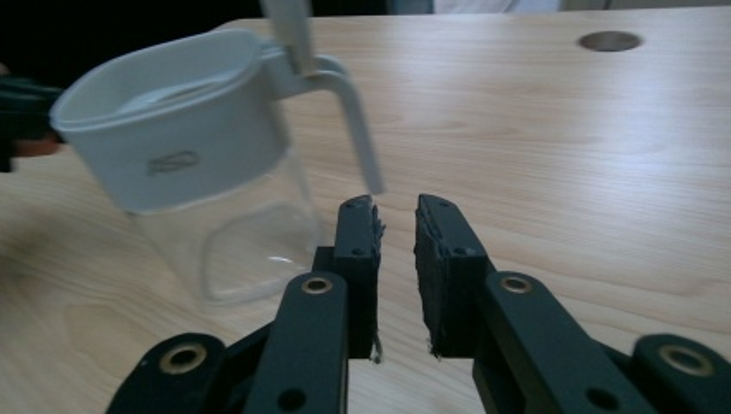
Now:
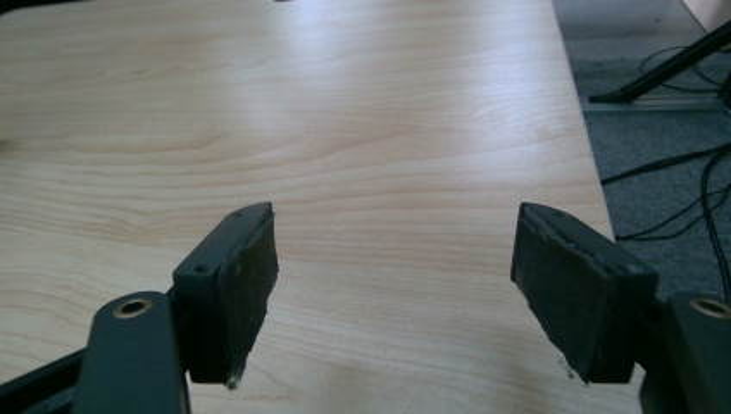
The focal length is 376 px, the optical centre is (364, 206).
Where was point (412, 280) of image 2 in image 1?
out of view
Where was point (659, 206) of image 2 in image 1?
out of view
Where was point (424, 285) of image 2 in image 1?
out of view
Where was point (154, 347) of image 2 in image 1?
on the gripper
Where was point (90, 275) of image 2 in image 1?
out of view
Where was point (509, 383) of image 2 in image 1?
out of view
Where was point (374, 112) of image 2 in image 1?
out of view
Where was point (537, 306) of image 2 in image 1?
on the gripper
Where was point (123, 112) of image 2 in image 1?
[477, 189]
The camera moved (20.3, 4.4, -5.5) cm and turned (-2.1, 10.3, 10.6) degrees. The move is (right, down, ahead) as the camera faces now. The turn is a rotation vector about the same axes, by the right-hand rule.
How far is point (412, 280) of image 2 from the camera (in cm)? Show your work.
Same point in image 1: out of view, so can't triangulate
Estimated depth ~ 14.1 cm
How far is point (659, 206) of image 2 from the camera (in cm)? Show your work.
Same point in image 1: out of view, so can't triangulate
Estimated depth ~ 90.7 cm
